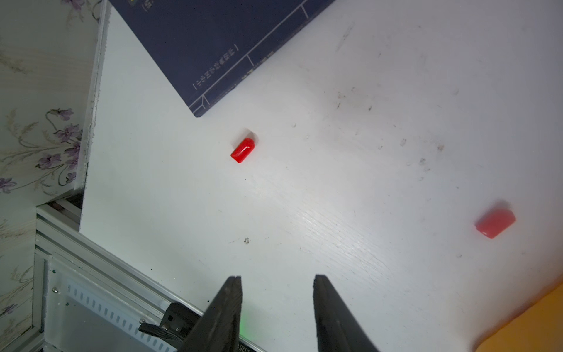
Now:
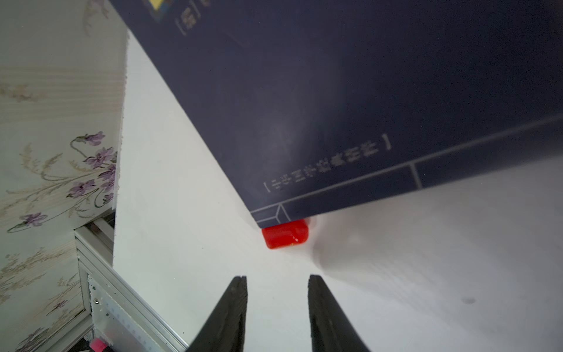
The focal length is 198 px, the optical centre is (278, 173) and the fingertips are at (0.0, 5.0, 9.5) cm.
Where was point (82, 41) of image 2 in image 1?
[64, 35]
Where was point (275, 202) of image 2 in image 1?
[200, 94]
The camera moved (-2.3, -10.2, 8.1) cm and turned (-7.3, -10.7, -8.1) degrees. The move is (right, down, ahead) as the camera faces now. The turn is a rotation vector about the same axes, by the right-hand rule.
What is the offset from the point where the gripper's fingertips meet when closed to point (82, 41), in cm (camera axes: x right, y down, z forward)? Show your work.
In image 1: (64, 35)
Lens distortion: small
Without the rotation = (64, 35) rotated by (7.3, 10.7, 8.1) degrees = (135, -5)
Shift in x = 135 - 82 = 53 px
Pixels from centre = 135 - 278 = -143 px
Depth = (focal length * move right - pixels from centre * move ahead) / shift = (198 * (-2.3) - (-143) * 8.1) / 53 = (-455.4 - (-1158.3)) / 53 = 702.9 / 53 = 13.3 cm
Right of the camera: about -13.3 cm
Down from the camera: about -8.4 cm
Offset = (right, down, depth) - fingertips = (-13.3, -8.4, 13.3) - (0.0, 5.0, 9.5) = (-13.3, -13.4, 3.8) cm
Would the fingertips close on that exact spot? no
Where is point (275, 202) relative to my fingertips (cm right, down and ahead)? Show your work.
In image 1: (200, 94)
Lens distortion: small
Without the rotation = (200, 94) rotated by (7.3, 10.7, 8.1) degrees = (250, 60)
Shift in y = 60 - 202 = -142 px
Pixels from centre = 60 - 173 = -113 px
Depth = (focal length * move down - pixels from centre * move ahead) / shift = (198 * (-10.2) - (-113) * 8.1) / (-142) = (-2019.6 - (-915.3)) / (-142) = -1104.3 / (-142) = 7.8 cm
Right of the camera = (x - centre x) * depth / focal length = (275 - 278) * 7.8 / 198 = -0.1 cm
Down from the camera = (y - centre y) * depth / focal length = (202 - 173) * 7.8 / 198 = 1.1 cm
Offset = (right, down, depth) - fingertips = (-0.1, 1.1, 7.8) - (0.0, 5.0, 9.5) = (-0.1, -3.9, -1.7) cm
Would the fingertips close on that exact spot? no
